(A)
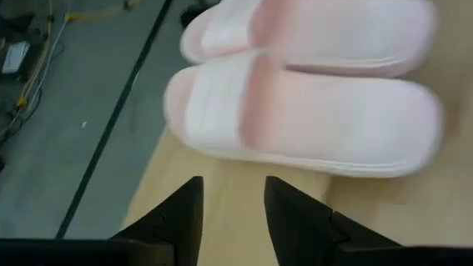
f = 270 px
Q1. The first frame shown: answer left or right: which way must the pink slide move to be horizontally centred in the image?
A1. Left

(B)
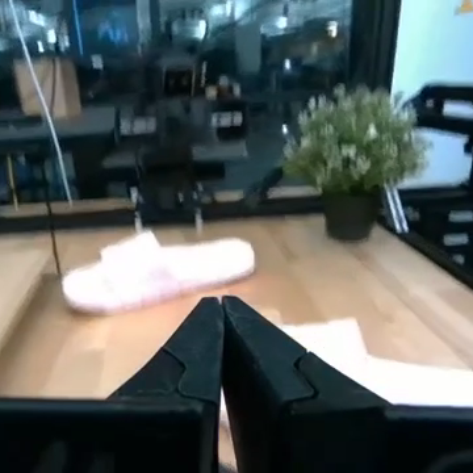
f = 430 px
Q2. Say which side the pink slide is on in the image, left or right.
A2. Left

